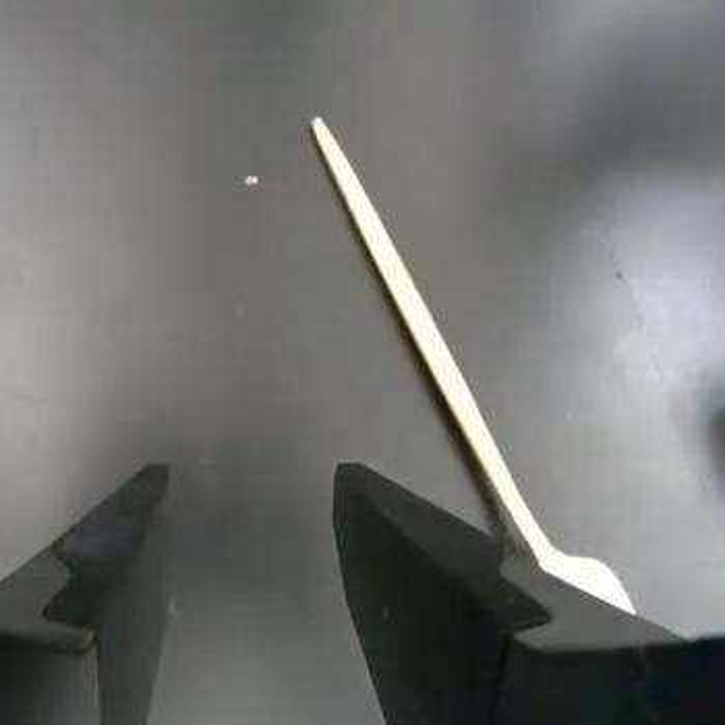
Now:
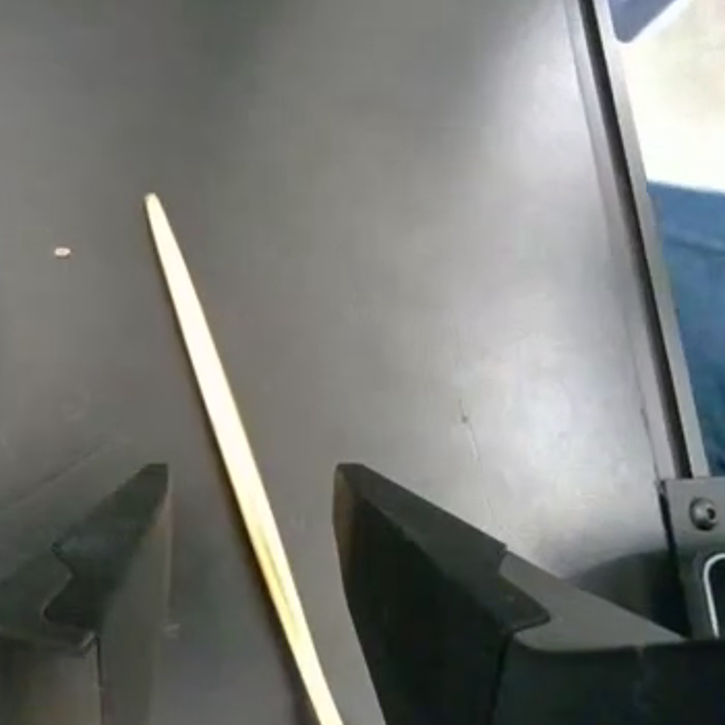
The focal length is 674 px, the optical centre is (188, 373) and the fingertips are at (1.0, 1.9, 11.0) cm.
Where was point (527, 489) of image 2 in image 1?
[686, 330]
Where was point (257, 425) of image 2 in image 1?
[442, 313]
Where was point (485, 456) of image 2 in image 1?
[643, 308]
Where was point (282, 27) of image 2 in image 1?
out of view
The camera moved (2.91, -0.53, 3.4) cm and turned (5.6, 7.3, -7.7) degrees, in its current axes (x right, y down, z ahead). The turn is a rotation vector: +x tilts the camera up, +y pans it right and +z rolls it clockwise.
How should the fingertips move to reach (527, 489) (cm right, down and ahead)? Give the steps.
Same point in image 1: (686, 330)
Lens distortion: small, but the point shifts too little to triangulate reliably
Estimated depth ≈ 17.7 cm
Right of the camera = (x - centre x) · depth / focal length = (527 - 188) · 17.7 / 674 = 8.9 cm
Down from the camera = (y - centre y) · depth / focal length = (489 - 373) · 17.7 / 674 = 3.0 cm
Offset = (right, down, depth) - fingertips = (8.9, 3.0, 17.7) - (1.0, 1.9, 11.0) = (7.9, 1.1, 6.7) cm
Would the fingertips close on that exact spot? no
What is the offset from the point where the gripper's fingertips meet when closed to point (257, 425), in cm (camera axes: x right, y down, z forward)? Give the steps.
Same point in image 1: (442, 313)
Lens distortion: small
With the camera's turn undone = (442, 313) rotated by (-5.6, -7.3, 7.7) degrees = (349, 407)
Disparity in x = 349 - 257 = 92 px
Pixels from centre = 349 - 188 = 161 px
Depth = (focal length · move right - pixels from centre · move ahead) / disparity = (674 · 2.91 - 161 · 3.4) / 92 = (1961.34 - 547.4) / 92 = 1413.94 / 92 = 15.4 cm
Right of the camera = (x - centre x) · depth / focal length = (257 - 188) · 15.4 / 674 = 1.6 cm
Down from the camera = (y - centre y) · depth / focal length = (425 - 373) · 15.4 / 674 = 1.2 cm
Offset = (right, down, depth) - fingertips = (1.6, 1.2, 15.4) - (1.0, 1.9, 11.0) = (0.6, -0.7, 4.4) cm
Would the fingertips close on that exact spot? no
